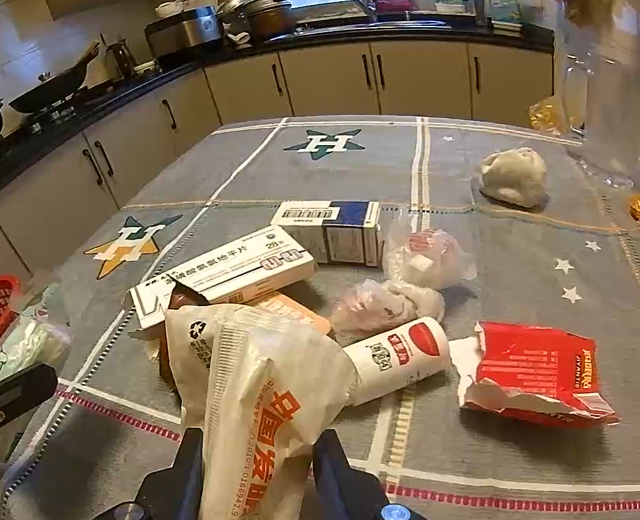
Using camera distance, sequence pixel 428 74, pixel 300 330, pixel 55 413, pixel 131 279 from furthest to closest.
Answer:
pixel 428 74 → pixel 131 279 → pixel 55 413 → pixel 300 330

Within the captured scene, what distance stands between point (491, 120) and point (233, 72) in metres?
1.06

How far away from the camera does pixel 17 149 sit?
84.8cm

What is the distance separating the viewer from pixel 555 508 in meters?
0.13

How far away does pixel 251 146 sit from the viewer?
52.1 centimetres

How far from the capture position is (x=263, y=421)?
3.67 inches

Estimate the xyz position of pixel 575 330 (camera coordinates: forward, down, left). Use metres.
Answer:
(0.212, 0.035, -0.170)

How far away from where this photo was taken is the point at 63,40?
4.319 feet

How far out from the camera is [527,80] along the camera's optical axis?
119.8 centimetres

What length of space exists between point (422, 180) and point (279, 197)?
14.6 centimetres

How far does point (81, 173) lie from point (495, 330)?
1159 millimetres

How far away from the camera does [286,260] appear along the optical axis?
0.778ft

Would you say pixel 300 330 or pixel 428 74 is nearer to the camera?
pixel 300 330

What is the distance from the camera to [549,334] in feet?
0.62

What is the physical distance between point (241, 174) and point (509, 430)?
1.263 ft

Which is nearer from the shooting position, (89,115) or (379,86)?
(89,115)

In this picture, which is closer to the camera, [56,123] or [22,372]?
[22,372]

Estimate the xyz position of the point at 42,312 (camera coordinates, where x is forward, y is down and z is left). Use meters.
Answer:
(0.156, 0.020, 0.137)

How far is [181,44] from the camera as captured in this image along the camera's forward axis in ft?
4.77

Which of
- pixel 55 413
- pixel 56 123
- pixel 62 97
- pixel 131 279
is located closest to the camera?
pixel 55 413

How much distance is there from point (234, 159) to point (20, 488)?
438mm

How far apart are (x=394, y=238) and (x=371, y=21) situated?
1784mm

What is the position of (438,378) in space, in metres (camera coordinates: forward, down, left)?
(0.199, 0.062, -0.067)
